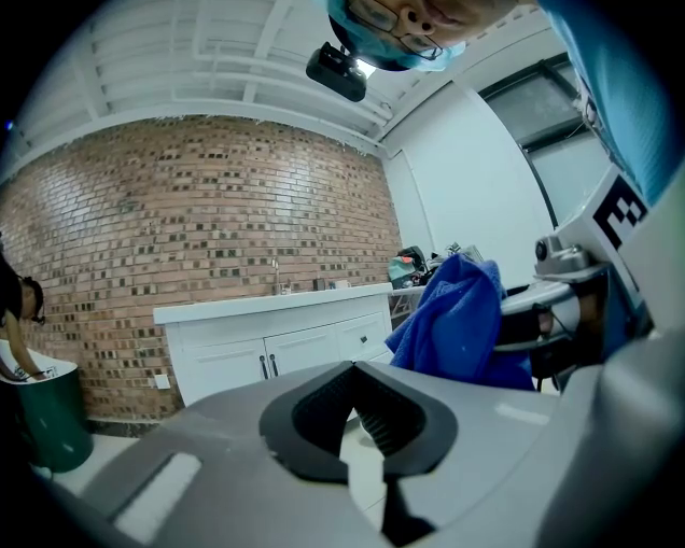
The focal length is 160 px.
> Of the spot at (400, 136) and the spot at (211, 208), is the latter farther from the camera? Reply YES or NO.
NO
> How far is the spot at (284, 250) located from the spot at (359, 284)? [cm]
65.2 cm
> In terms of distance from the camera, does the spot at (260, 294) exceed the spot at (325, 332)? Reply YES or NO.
YES
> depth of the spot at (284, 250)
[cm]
106.0 cm
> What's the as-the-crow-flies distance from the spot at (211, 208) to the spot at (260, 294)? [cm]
64.0 cm
